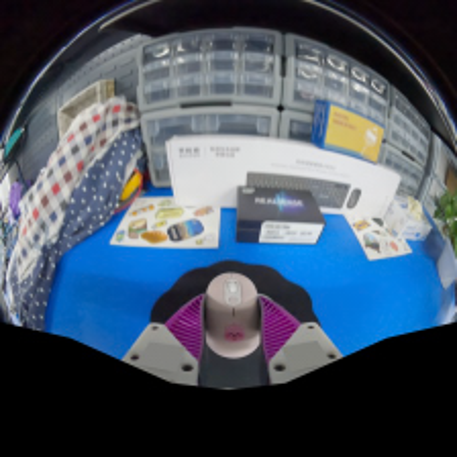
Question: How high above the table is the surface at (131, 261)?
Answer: 0 mm

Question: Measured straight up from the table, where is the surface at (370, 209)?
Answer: 27 mm

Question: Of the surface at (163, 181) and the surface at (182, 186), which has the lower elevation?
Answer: The surface at (163, 181)

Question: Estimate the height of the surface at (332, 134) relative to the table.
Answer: 177 mm

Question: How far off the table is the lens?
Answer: 221 mm

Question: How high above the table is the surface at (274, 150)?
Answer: 127 mm

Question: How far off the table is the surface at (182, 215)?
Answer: 0 mm

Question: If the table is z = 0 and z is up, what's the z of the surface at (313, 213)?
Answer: 52 mm

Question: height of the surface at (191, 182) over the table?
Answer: 58 mm

